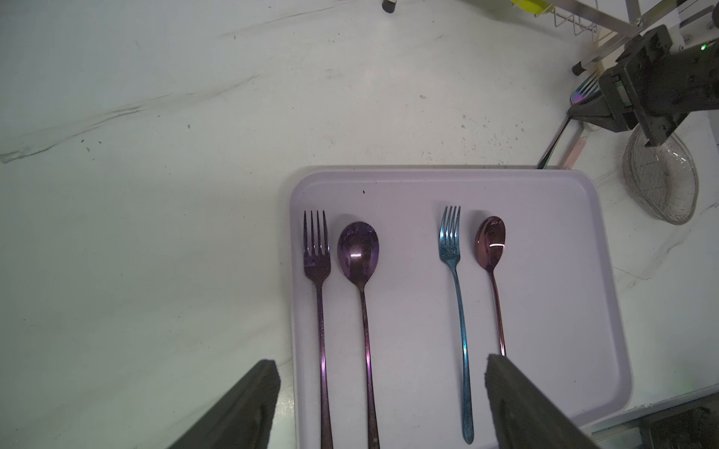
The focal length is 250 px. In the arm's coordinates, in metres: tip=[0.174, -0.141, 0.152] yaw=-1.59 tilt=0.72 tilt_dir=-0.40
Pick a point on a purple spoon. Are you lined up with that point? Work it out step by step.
Purple spoon: pixel (358, 245)
Where the gripper would land if it went straight down: (317, 314)
Offset right in the picture ≈ 0.033 m
Offset up in the picture ≈ 0.056 m
Picture right, in the arm's axes = (cos(yaw), sin(yaw)) = (cos(-1.59), sin(-1.59)) = (-0.019, -1.000)
Picture up, in the arm's axes = (-sin(yaw), cos(yaw)) = (1.000, -0.019)
Move = offset right × picture right + offset up × picture up = 0.033 × (-0.019, -1.000) + 0.056 × (1.000, -0.019) = (0.055, -0.034) m
New position = tip + move = (0.174, -0.141) + (0.055, -0.034) = (0.229, -0.175) m
Distance to move = √(0.055² + (-0.034)²) = 0.065 m
Lined up (within 0.02 m)? 0.065 ≥ 0.02, so no
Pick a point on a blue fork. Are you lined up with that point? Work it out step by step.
Blue fork: pixel (450, 220)
Where the gripper would land if it went straight down: (317, 314)
Offset right in the picture ≈ 0.142 m
Offset up in the picture ≈ 0.086 m
Picture right, in the arm's axes = (cos(yaw), sin(yaw)) = (cos(-1.59), sin(-1.59)) = (-0.019, -1.000)
Picture up, in the arm's axes = (-sin(yaw), cos(yaw)) = (1.000, -0.019)
Move = offset right × picture right + offset up × picture up = 0.142 × (-0.019, -1.000) + 0.086 × (1.000, -0.019) = (0.083, -0.144) m
New position = tip + move = (0.174, -0.141) + (0.083, -0.144) = (0.257, -0.285) m
Distance to move = √(0.083² + (-0.144)²) = 0.166 m
Lined up (within 0.02 m)? 0.166 ≥ 0.02, so no
